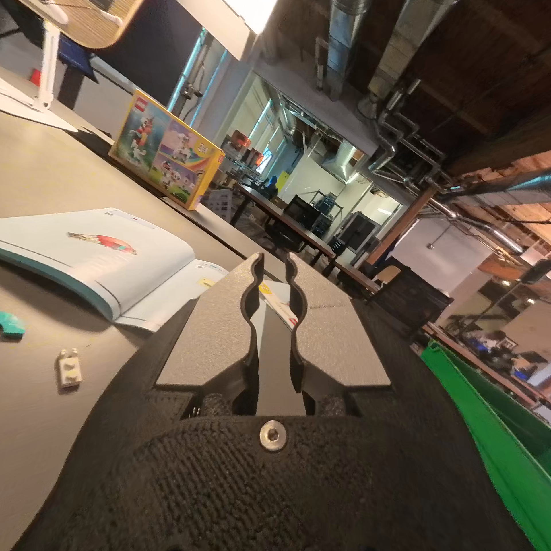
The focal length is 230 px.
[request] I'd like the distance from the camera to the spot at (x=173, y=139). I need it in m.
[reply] 0.461 metres.
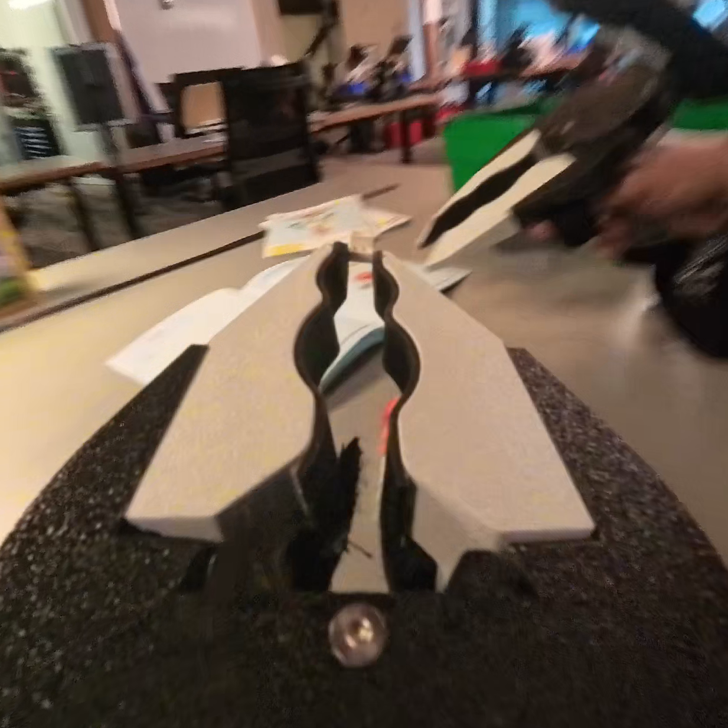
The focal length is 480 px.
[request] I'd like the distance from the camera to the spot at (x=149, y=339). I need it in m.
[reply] 0.363 metres.
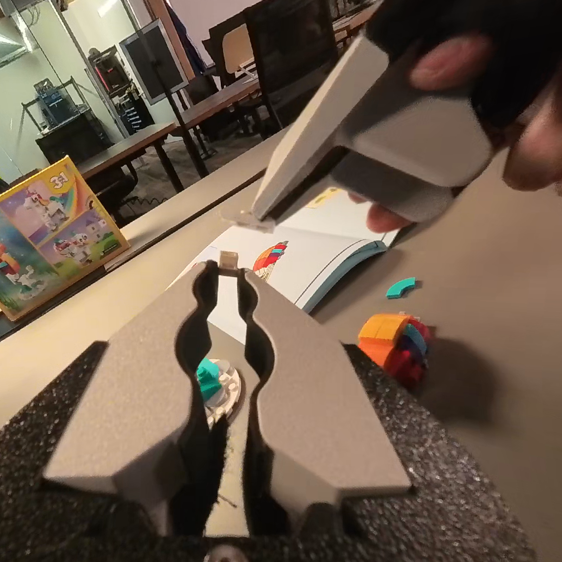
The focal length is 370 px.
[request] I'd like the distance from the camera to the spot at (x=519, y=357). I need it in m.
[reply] 0.188 metres.
